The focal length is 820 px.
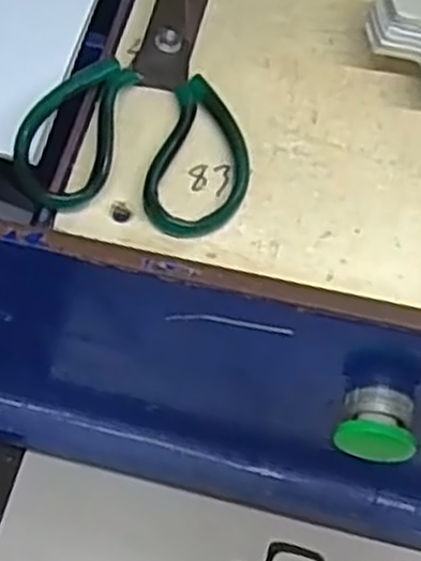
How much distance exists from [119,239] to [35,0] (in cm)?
18.3

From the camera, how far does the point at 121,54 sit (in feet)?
1.476

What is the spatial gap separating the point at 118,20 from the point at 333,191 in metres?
0.161

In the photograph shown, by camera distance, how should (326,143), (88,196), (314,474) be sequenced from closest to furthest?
(88,196)
(326,143)
(314,474)

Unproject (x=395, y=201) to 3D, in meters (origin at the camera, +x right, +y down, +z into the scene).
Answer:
(0.089, -0.038, 0.418)

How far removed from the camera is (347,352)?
441mm

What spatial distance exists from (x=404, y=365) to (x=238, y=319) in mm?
103

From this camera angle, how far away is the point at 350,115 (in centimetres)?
44.8

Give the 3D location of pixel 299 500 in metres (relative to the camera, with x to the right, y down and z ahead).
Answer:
(0.057, 0.143, 0.537)

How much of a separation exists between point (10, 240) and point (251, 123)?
0.471 feet

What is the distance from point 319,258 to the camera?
1.299 feet

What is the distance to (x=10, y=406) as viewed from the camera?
0.533m

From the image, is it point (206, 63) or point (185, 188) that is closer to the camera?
point (185, 188)

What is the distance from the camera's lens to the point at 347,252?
39.9cm

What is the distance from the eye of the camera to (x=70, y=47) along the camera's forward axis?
18.50 inches

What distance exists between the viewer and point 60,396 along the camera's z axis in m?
0.515

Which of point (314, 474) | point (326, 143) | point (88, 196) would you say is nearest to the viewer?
point (88, 196)

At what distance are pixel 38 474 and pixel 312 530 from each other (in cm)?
21.1

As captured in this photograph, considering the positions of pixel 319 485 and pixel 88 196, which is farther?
pixel 319 485

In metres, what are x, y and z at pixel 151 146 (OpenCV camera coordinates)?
(-0.031, -0.068, 0.419)

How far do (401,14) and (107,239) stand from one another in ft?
0.609

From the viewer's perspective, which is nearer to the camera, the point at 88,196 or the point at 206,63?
the point at 88,196

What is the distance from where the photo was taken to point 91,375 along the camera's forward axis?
49.2 centimetres
